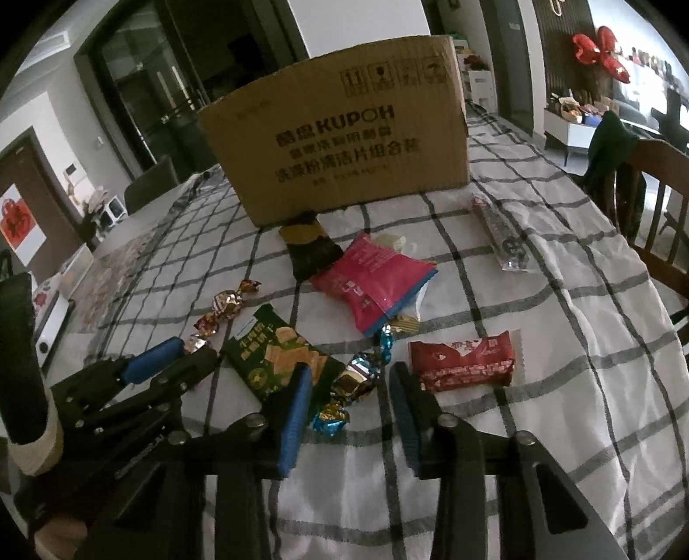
Along the camera's viewing axis, point 234,155 is 22 cm out.
Of point 394,274 and point 473,190, the more remote from the camera is point 473,190.
distance from point 375,478 to point 286,491 is roughly 5 cm
Looking through the camera, point 485,438 is about 7 cm away.
The distance between the lens and point 375,478 is 10 cm.
From the viewpoint of this photo, point 286,491 is 10 cm away.
Measured from the camera, point 121,294 is 33 cm away.
